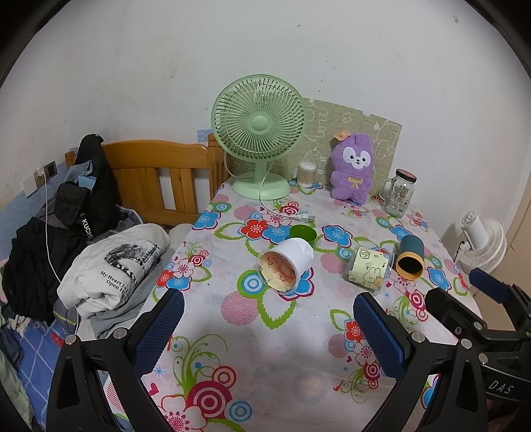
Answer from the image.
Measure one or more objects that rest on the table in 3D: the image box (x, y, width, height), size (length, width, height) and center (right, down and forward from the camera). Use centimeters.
- white paper cup: [259, 238, 55, 54]; [7.6, 6.1, 7.1]; [3.3, 7.3, 32.0] cm

